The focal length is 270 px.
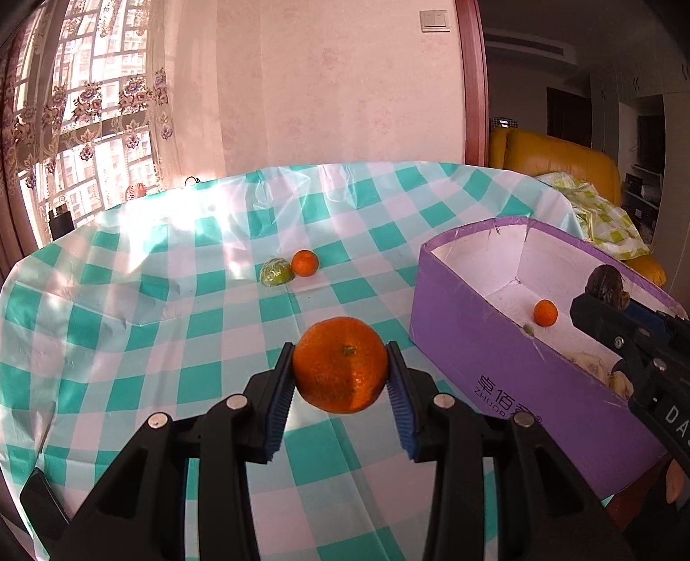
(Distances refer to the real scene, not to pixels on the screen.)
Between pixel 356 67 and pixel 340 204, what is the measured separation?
577mm

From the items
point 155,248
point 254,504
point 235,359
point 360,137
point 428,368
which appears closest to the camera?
point 254,504

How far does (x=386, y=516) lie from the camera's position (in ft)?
0.480

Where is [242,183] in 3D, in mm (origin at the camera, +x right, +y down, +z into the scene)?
(-197, -187, 477)

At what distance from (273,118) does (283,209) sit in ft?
2.270

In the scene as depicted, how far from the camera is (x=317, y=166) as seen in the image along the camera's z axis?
0.523 m

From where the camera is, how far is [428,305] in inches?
10.30

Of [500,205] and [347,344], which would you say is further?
[500,205]

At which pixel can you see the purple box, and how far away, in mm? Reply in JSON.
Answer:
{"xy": [499, 368], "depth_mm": 179}

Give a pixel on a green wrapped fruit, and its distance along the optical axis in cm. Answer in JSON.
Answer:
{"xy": [275, 271], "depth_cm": 42.8}

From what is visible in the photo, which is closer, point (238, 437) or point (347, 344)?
point (238, 437)

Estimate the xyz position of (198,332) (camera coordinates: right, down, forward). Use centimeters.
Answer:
(-20.4, 7.2, 34.0)

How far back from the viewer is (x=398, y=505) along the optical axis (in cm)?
15.4

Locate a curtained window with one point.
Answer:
(77,124)

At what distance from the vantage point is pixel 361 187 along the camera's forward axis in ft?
1.799

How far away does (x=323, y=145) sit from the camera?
914mm

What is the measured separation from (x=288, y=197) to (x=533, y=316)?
1.560ft

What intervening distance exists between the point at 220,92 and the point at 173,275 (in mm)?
735

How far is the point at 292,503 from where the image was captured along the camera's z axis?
0.520 ft

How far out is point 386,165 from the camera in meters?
0.553
